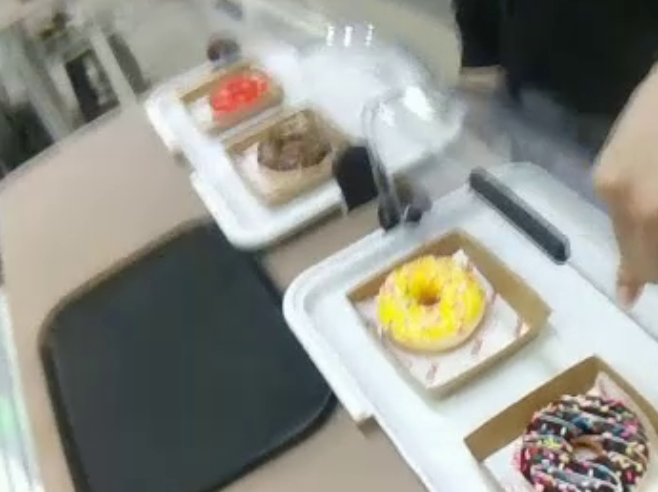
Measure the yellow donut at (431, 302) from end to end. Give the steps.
Physical span ≈ 8.6 cm
Edges: (378, 304), (485, 304)
Span in pixels = 485 - 378 = 107 px
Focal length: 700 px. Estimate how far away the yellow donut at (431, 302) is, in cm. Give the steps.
Depth = focal length × physical span / span in pixels = 700 × 8.6 / 107 = 56.3 cm
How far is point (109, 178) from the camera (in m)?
0.863
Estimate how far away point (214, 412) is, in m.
0.583
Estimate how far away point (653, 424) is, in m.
0.469
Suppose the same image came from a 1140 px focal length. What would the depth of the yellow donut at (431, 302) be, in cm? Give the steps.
Depth = focal length × physical span / span in pixels = 1140 × 8.6 / 107 = 91.6 cm
